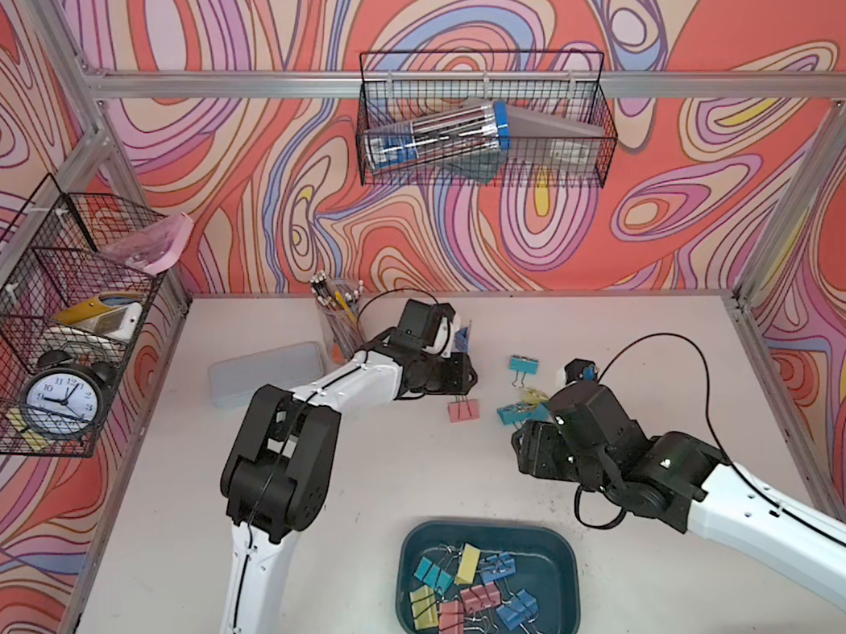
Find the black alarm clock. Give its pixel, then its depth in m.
(64, 399), 0.689 m
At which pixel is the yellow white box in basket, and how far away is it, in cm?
(115, 313), 75.9 cm
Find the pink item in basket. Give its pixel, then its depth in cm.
(152, 248), 78.4 cm
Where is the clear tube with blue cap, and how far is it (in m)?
(481, 128), 0.797 m
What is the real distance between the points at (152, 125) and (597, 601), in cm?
101.7
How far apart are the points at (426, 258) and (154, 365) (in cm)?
57.9
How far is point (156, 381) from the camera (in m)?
1.140
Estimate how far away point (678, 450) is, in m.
0.570
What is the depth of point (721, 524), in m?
0.508
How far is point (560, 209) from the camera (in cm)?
112.2
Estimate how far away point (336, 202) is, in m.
1.100
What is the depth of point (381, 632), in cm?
81.3
